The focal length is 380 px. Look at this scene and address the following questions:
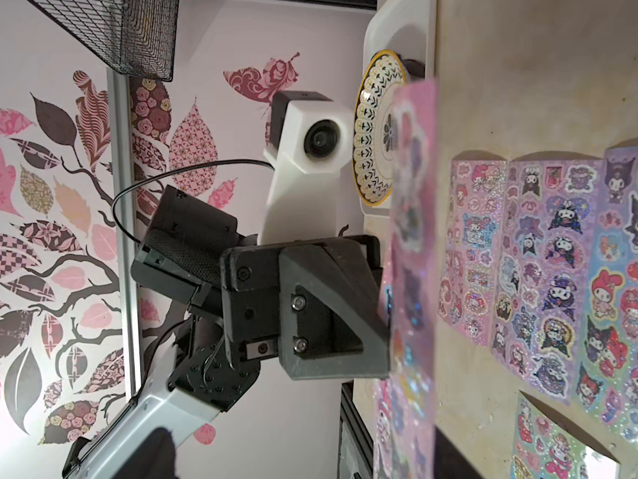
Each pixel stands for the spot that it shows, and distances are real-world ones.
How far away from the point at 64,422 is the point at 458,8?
905 mm

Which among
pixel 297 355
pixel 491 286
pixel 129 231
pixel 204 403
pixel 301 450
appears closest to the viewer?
pixel 297 355

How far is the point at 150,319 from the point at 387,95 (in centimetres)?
56.8

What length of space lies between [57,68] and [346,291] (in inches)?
26.67

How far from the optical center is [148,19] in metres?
0.579

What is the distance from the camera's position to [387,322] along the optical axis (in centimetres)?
15.4

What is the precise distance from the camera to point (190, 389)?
1.007ft

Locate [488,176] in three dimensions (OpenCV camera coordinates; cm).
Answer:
(16.0, -5.6, 37.0)

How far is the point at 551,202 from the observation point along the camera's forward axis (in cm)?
30.2

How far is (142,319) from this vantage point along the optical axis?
27.53 inches

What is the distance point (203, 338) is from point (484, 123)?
1.072 feet

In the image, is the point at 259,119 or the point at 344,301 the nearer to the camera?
the point at 344,301

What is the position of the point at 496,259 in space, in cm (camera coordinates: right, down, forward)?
(16.2, 1.7, 36.2)

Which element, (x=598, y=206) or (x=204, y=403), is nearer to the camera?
(x=598, y=206)

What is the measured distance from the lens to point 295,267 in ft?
0.622

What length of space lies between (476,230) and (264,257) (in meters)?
0.265

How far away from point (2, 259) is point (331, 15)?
0.716m

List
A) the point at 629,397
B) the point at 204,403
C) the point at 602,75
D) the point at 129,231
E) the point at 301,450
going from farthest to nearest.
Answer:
1. the point at 301,450
2. the point at 129,231
3. the point at 204,403
4. the point at 602,75
5. the point at 629,397

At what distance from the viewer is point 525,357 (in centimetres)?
32.6

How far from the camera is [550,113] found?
12.14 inches

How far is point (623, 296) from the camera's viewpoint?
251mm

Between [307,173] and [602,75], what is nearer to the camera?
[307,173]

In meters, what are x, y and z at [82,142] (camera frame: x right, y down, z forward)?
(-0.412, -0.156, 0.618)
